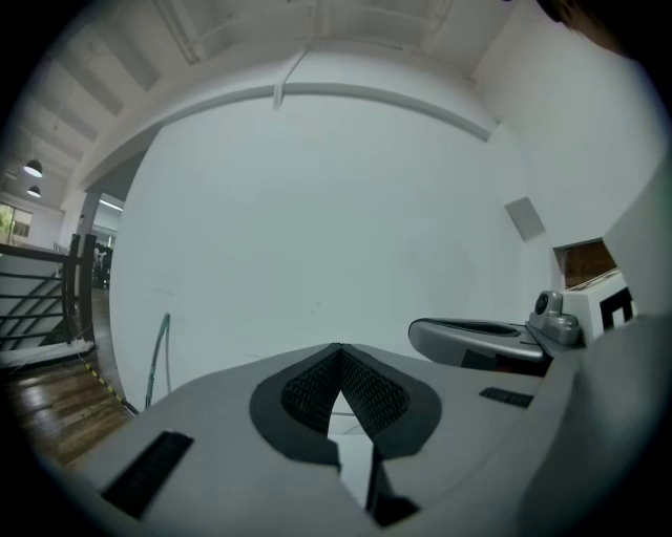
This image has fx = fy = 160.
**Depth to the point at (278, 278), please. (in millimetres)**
468 mm

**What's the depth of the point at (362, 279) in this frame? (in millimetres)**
477 mm

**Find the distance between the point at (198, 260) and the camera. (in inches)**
18.2 in

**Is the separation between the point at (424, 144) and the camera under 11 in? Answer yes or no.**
no

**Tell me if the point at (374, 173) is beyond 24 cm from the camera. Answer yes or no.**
yes

